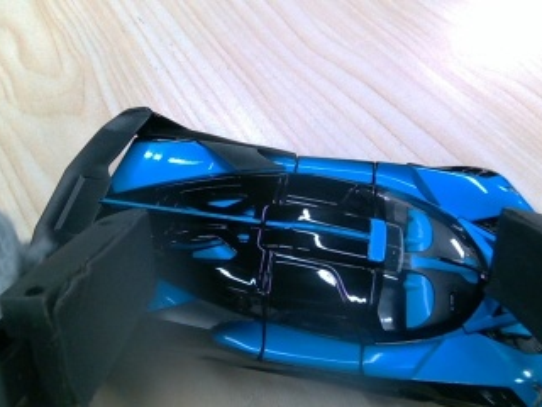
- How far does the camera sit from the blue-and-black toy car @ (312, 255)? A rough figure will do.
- 0.09 metres.
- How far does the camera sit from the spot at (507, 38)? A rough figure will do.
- 0.17 metres.
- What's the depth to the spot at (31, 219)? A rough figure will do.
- 0.14 metres.
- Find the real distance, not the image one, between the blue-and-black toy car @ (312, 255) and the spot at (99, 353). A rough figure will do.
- 0.05 metres.
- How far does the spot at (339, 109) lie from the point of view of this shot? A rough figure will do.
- 0.16 metres.
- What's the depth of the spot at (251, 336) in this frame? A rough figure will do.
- 0.09 metres.
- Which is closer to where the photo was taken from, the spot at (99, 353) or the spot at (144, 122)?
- The spot at (99, 353).
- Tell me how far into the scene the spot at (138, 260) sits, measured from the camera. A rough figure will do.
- 0.08 metres.
